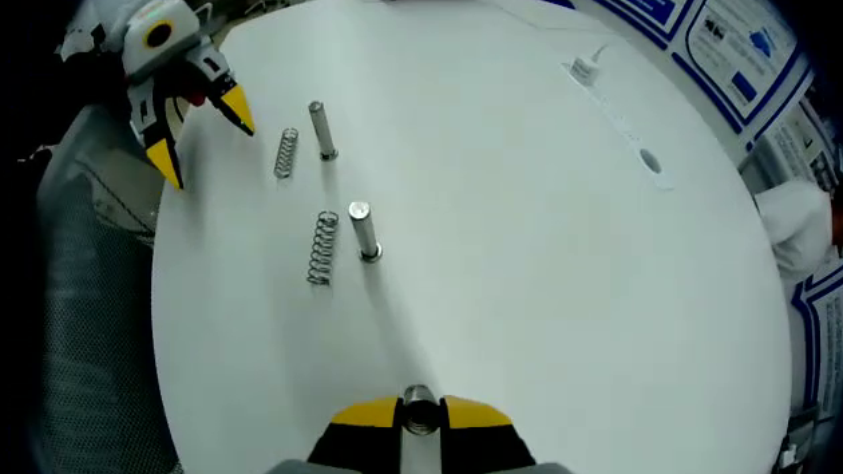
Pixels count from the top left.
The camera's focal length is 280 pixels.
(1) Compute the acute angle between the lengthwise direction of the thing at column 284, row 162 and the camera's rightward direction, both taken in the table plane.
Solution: 84 degrees
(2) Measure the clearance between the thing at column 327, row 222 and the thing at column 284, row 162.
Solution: 2.1 inches
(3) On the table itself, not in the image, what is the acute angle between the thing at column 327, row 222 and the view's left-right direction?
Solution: 88 degrees
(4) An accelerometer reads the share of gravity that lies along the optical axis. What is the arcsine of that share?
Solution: 64 degrees
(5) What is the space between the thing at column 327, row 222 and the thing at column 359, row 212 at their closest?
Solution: 0.8 inches
